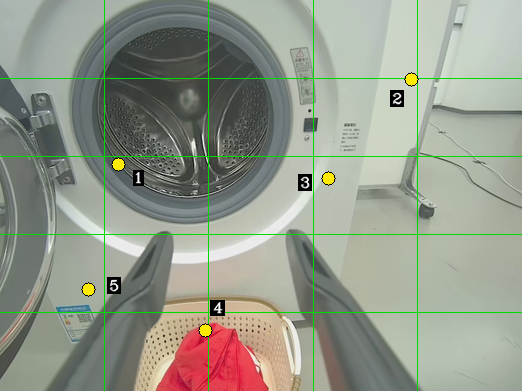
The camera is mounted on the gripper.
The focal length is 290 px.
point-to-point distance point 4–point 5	9.1 inches.
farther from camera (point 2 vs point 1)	Point 2.
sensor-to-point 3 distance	19.8 inches.
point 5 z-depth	19.6 inches.
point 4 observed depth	20.2 inches.
